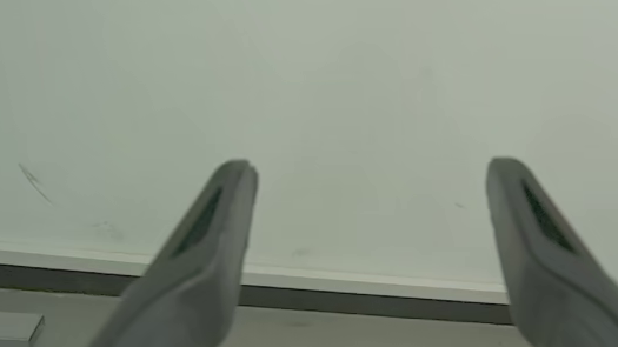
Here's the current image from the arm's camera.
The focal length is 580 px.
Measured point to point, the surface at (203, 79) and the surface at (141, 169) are fifteen centimetres apart.
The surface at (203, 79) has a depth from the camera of sixty-six centimetres.
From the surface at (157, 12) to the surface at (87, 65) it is ten centimetres.
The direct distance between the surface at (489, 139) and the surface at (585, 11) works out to nineteen centimetres.
